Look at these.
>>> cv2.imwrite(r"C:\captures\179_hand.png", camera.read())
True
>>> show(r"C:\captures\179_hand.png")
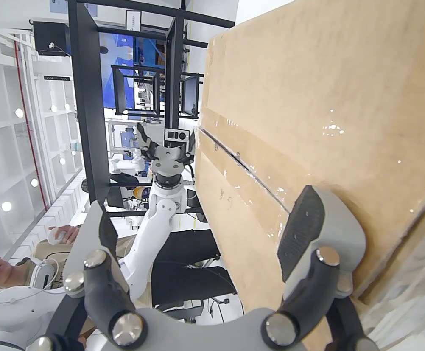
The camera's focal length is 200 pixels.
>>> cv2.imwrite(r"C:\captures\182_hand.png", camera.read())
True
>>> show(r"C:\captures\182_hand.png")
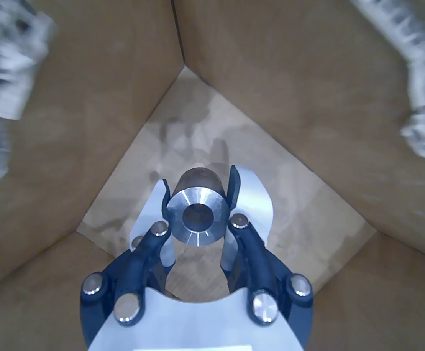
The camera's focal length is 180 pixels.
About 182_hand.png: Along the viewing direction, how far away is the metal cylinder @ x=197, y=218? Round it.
11 cm
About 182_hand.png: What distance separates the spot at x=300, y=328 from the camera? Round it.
6 cm
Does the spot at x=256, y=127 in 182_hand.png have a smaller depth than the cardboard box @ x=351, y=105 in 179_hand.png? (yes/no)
no
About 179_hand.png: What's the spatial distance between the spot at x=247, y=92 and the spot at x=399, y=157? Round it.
13 cm
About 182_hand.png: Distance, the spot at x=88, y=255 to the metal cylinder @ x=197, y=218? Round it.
17 cm
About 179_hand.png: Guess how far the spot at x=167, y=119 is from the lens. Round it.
102 cm
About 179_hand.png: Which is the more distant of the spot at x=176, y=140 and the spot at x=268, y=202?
the spot at x=176, y=140
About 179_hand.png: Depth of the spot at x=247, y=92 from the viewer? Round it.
18 cm
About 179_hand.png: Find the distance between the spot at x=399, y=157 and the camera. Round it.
7 cm
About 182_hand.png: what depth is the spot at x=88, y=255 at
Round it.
19 cm
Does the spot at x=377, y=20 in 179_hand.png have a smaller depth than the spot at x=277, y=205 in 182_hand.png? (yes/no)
yes
